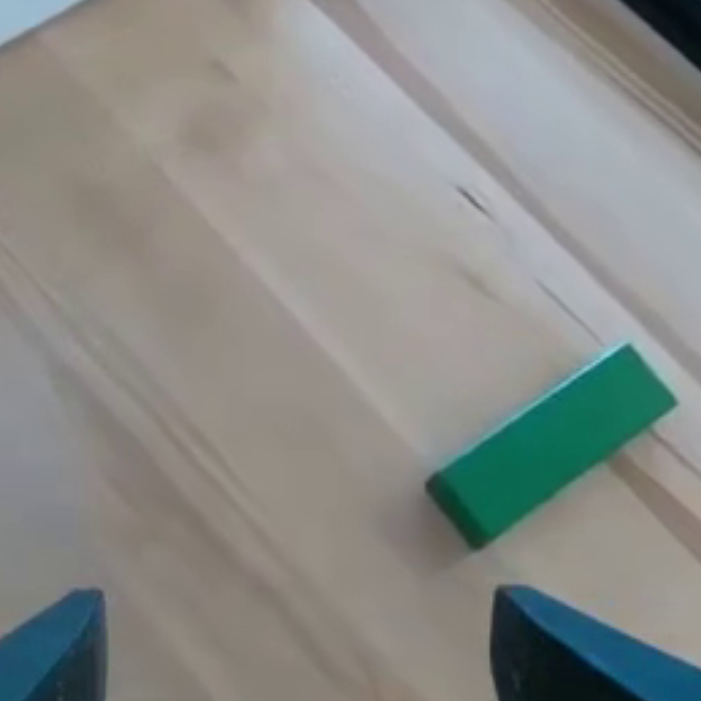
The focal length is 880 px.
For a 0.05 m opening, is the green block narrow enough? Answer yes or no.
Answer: Yes.
